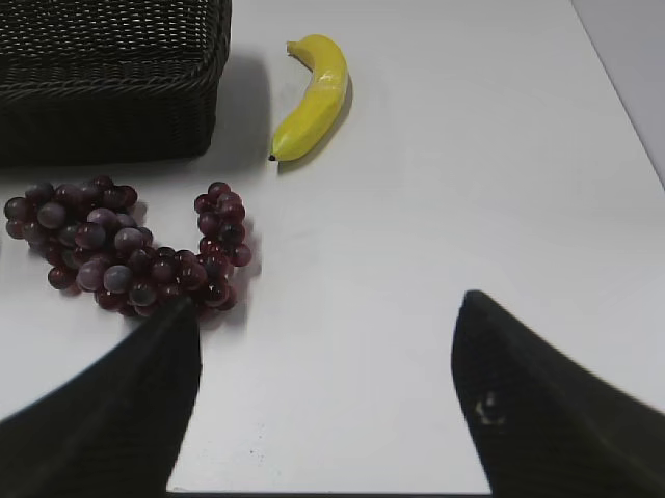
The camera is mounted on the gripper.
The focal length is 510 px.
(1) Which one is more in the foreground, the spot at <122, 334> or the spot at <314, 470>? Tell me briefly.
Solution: The spot at <314, 470> is nearer.
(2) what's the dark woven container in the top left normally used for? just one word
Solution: storage
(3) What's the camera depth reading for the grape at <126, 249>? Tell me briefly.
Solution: 13.5 inches or so.
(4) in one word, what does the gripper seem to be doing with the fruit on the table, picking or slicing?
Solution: picking
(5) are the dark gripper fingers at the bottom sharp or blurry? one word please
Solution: blurry
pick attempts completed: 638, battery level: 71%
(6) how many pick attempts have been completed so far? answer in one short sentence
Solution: 638 pick attempts have been completed.
